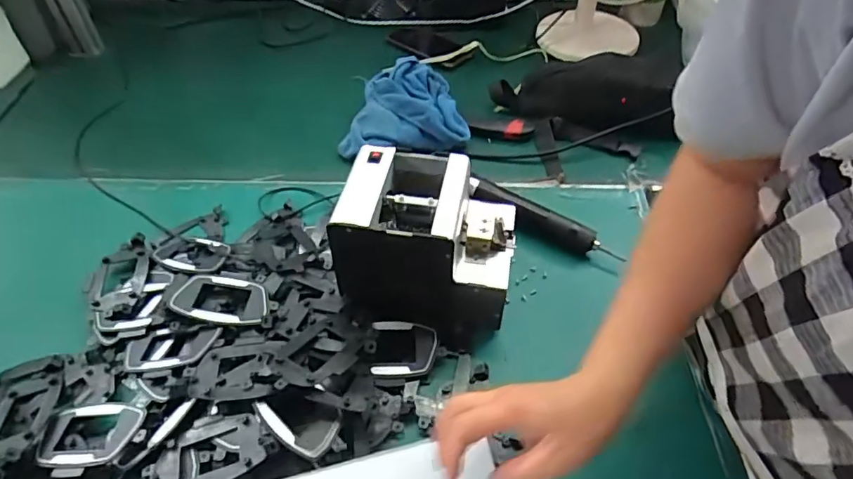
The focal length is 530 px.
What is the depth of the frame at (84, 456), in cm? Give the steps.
Opposite edges: (36, 462), (146, 411)
True size ≈ 11.3 cm
Size in the image = sqrt((146 - 36)^2 + (462 - 411)^2) = 121 px
Depth = focal length * true size / size in the image = 530 * 11.3 / 121 = 49.5 cm
